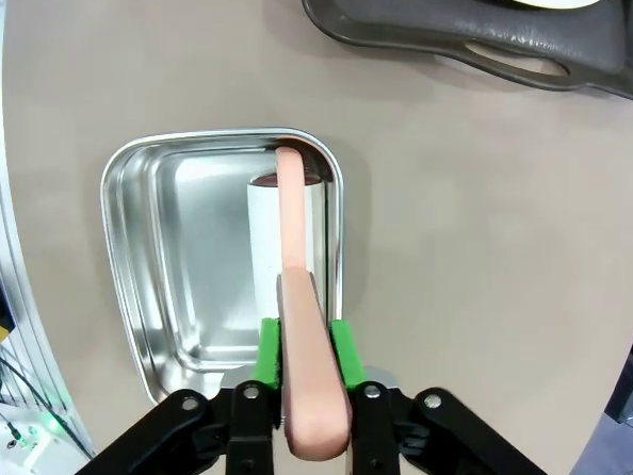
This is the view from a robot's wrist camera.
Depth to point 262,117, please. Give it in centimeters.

23.3

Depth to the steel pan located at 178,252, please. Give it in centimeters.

25.4

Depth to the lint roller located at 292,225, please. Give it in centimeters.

17.8

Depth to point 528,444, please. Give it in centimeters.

34.6

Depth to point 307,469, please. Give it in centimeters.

32.6

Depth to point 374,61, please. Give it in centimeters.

22.6

